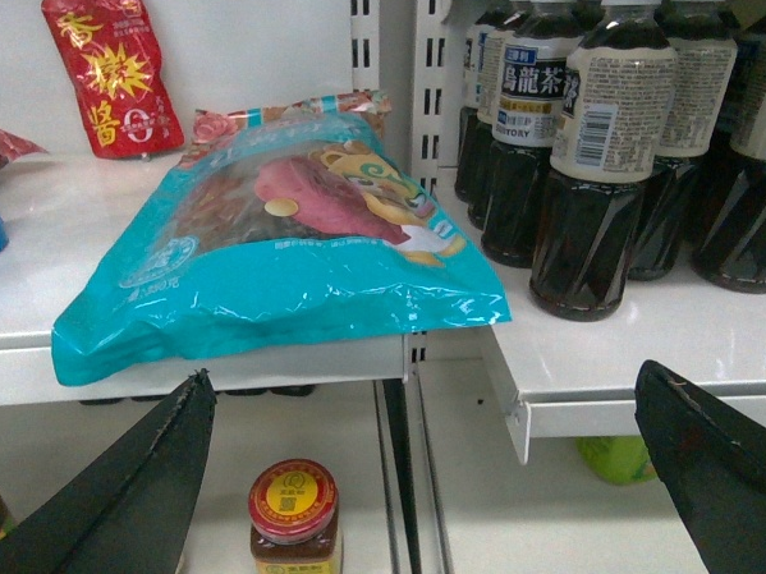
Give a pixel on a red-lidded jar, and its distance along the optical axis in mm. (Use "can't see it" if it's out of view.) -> column 293, row 518, 399 millimetres
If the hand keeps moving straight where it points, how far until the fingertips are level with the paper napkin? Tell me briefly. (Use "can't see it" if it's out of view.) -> can't see it
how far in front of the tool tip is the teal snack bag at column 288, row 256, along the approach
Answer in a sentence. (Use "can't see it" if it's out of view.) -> Along the gripper's pointing direction, the teal snack bag at column 288, row 256 lies ahead of the fingertips by 152 millimetres.
